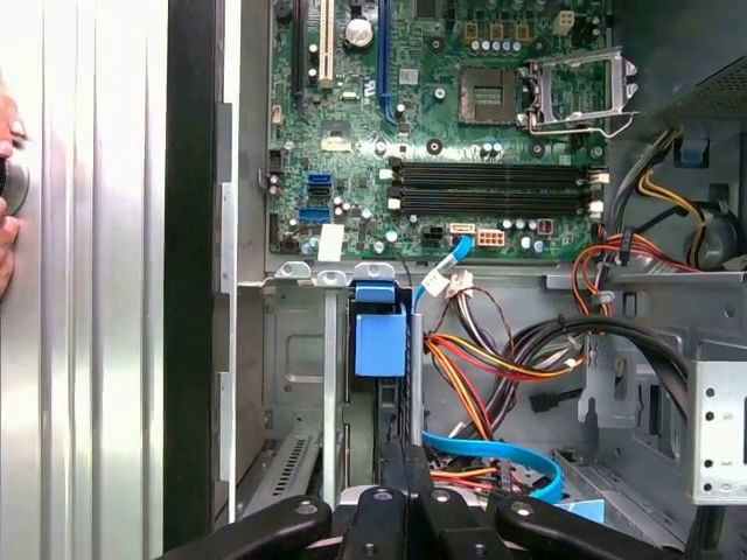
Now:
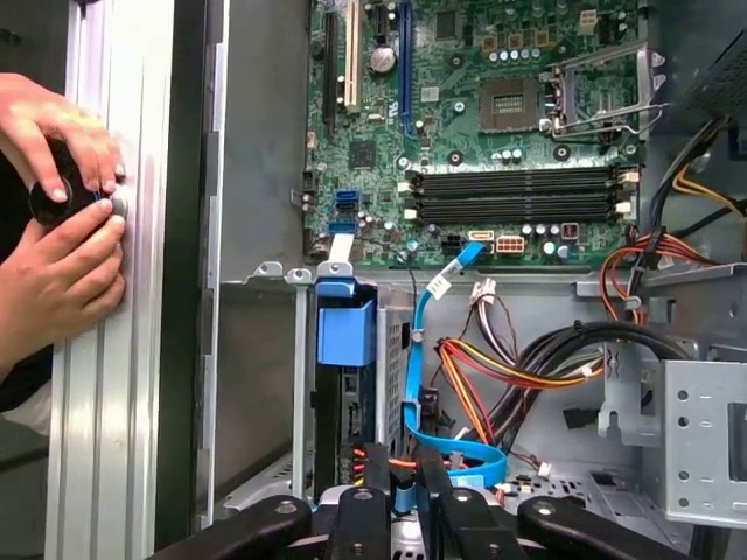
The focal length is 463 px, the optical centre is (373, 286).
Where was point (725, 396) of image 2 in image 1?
[743, 392]
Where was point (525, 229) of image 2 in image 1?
[506, 223]
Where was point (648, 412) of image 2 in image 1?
[618, 396]
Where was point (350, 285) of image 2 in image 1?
[392, 289]
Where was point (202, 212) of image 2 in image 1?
[214, 201]
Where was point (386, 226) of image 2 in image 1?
[364, 215]
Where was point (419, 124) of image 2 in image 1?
[401, 108]
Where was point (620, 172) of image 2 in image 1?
[592, 172]
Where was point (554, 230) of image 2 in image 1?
[532, 225]
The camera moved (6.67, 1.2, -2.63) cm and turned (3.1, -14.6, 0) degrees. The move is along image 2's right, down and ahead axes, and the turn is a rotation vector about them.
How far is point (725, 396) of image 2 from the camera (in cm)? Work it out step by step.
Match in image 1: (743, 392)
Lens distortion: small
Corrected for the turn = (743, 392) rotated by (-3.1, 14.6, 0) degrees = (1003, 456)
Parallax in x = 1003 − 725 = 278 px
Pixels from centre = 1003 − 373 = 630 px
Depth = (focal length × move right − pixels from centre × move ahead) ÷ parallax = (463 × 6.67 − 630 × (-2.63)) ÷ 278 = (3088.21 − (-1656.9)) ÷ 278 = 4745.11 ÷ 278 = 17.1 cm
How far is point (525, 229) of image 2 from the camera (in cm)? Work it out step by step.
Match in image 1: (506, 223)
Lens distortion: small
Corrected for the turn = (506, 223) rotated by (-3.1, 14.6, 0) degrees = (646, 243)
Parallax in x = 646 − 525 = 121 px
Pixels from centre = 646 − 373 = 273 px
Depth = (focal length × move right − pixels from centre × move ahead) ÷ parallax = (463 × 6.67 − 273 × (-2.63)) ÷ 121 = (3088.21 − (-717.99)) ÷ 121 = 3806.2 ÷ 121 = 31.5 cm
